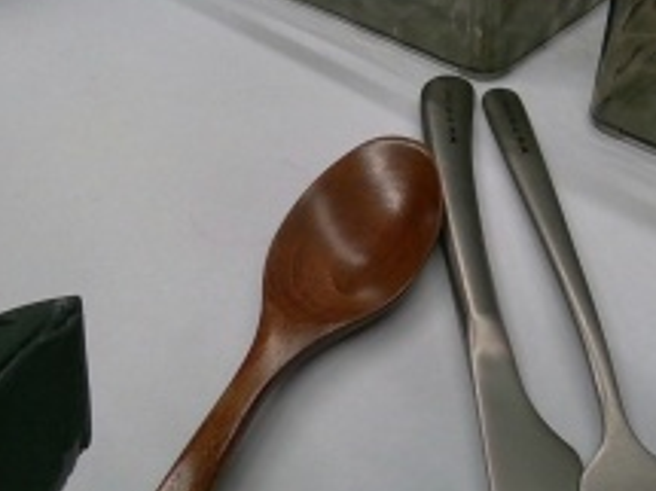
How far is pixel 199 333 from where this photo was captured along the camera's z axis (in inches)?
6.82

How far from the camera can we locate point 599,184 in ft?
0.633

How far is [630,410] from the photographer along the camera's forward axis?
143 mm

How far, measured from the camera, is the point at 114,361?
170mm

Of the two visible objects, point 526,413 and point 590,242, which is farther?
point 590,242

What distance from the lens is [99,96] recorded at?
260 mm

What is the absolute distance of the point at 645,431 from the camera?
5.49 inches

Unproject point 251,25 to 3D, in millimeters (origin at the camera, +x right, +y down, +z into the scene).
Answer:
(-32, -92, 282)

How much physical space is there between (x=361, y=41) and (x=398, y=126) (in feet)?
0.190

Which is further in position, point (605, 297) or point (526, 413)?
point (605, 297)

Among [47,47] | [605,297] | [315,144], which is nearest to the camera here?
[605,297]

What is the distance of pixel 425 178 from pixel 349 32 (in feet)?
0.373

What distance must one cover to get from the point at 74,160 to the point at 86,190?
2.0 centimetres

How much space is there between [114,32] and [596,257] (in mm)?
226

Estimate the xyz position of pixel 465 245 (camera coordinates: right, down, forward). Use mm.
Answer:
(37, 0, 177)

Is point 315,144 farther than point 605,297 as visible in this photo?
Yes

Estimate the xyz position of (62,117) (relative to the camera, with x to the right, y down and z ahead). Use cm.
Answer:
(-10.1, -4.9, 25.3)

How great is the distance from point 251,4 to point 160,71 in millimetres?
58

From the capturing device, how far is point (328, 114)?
23.2cm

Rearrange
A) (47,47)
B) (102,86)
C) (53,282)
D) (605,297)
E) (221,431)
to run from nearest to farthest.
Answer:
(221,431), (605,297), (53,282), (102,86), (47,47)

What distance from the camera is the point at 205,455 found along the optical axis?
13.8 cm

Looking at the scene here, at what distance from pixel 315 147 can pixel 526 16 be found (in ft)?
0.279

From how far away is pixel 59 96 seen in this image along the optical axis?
0.864 feet
